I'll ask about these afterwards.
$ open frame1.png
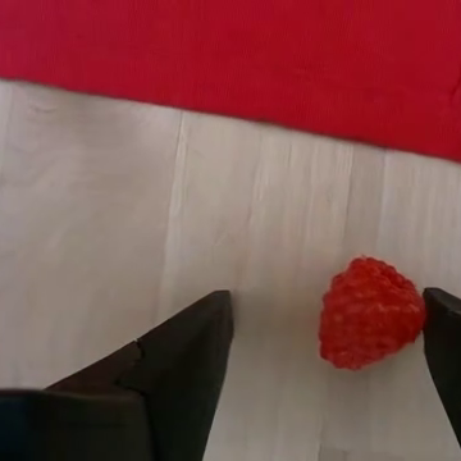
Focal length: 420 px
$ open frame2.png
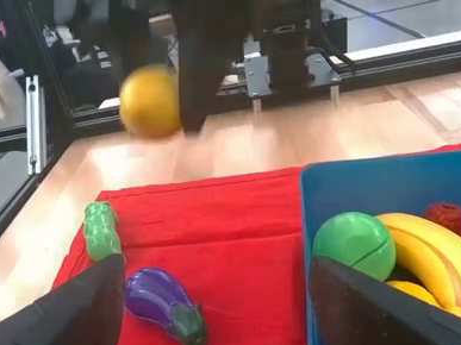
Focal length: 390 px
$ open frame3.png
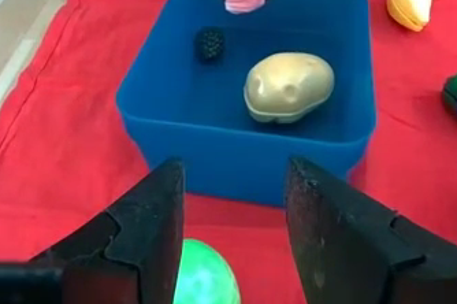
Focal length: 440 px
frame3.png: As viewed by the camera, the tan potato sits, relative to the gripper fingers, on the right.
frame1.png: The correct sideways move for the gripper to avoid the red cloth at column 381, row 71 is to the left.
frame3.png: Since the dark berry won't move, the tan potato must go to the left in the image to meet it.
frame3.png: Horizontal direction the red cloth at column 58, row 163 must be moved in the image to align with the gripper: right.
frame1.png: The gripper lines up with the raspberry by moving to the right.
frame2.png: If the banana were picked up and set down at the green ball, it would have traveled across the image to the left.
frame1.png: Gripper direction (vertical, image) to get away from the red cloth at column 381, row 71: down.
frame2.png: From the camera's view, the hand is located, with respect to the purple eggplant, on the right.
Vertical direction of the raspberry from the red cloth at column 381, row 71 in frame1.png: down
